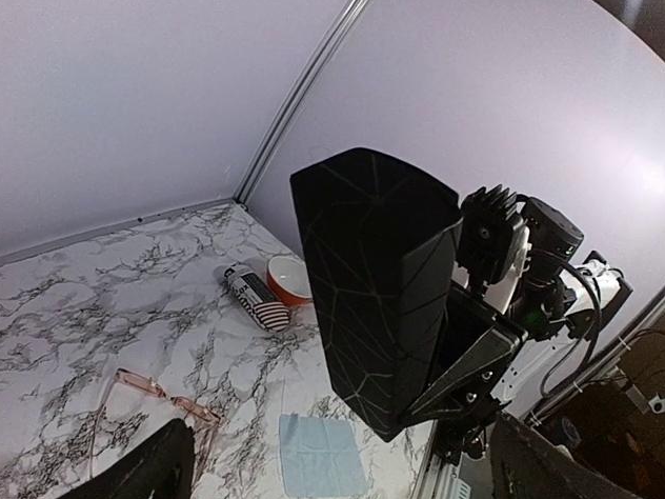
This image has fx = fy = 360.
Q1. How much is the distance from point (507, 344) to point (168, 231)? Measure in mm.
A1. about 668 mm

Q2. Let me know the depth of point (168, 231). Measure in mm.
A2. about 682 mm

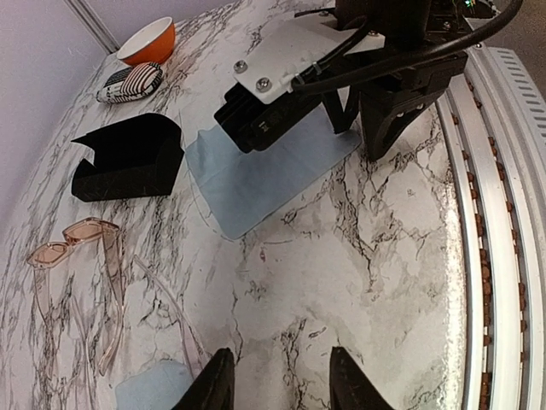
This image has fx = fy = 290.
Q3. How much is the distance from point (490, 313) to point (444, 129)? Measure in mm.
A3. about 156 mm

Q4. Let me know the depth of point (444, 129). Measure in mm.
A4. about 218 mm

